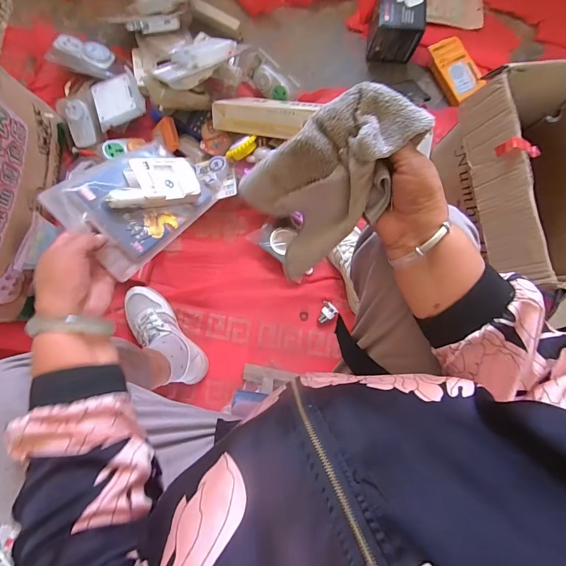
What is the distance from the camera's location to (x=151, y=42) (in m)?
0.823

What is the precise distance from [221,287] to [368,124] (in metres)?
0.588

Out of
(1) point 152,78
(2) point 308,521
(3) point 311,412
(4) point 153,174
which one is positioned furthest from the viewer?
(1) point 152,78

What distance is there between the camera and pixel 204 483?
24.1 cm

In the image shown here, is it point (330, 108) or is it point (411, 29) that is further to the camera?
point (411, 29)

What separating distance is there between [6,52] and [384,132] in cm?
99.3

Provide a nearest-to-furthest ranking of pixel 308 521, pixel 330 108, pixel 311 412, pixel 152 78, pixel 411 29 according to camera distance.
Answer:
1. pixel 308 521
2. pixel 311 412
3. pixel 330 108
4. pixel 152 78
5. pixel 411 29

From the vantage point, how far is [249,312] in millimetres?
817

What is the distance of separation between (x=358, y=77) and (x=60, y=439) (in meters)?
1.006

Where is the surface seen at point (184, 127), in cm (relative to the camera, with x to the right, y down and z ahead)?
(-23.5, -37.1, 80.8)

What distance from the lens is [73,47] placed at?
2.536 feet

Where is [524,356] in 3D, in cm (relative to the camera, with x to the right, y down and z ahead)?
(19.9, 6.0, 29.8)

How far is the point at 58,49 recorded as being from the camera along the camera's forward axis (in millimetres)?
765

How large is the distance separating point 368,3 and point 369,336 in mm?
963

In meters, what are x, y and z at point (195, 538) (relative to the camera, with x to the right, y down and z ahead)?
(-0.050, 0.143, 0.205)

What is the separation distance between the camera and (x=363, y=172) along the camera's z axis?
0.307m

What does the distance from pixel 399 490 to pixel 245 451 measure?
0.107 m

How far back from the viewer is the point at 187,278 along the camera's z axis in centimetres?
80.6

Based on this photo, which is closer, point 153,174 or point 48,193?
point 48,193

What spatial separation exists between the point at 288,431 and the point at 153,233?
0.291m

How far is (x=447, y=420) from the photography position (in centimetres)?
24.4

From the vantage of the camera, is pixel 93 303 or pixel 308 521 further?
pixel 93 303

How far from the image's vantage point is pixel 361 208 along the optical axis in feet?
1.077
